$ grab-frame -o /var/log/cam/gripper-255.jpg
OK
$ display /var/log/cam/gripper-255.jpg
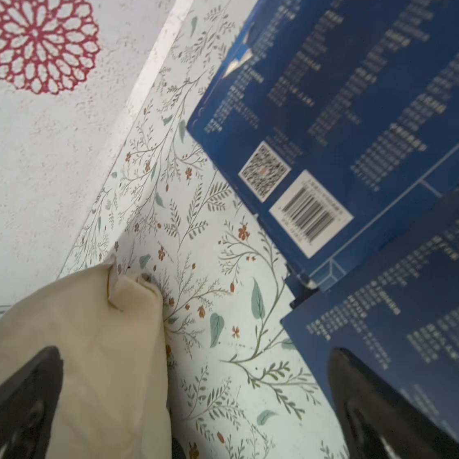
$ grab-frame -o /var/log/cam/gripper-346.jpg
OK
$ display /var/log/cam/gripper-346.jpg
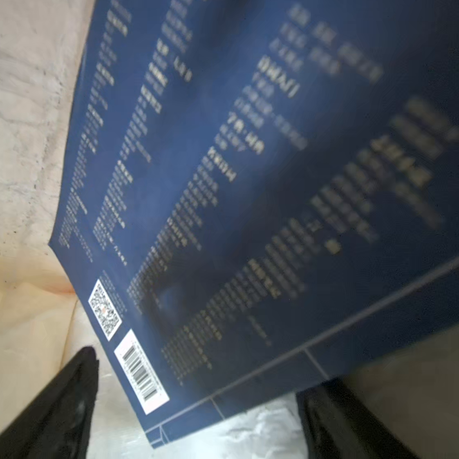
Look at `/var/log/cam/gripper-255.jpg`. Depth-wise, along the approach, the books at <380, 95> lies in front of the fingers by 0.07 m.
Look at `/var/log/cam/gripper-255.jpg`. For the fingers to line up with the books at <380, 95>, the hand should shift 0.08 m to the right.
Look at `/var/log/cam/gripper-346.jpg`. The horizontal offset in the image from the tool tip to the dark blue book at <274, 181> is 0.02 m to the right.
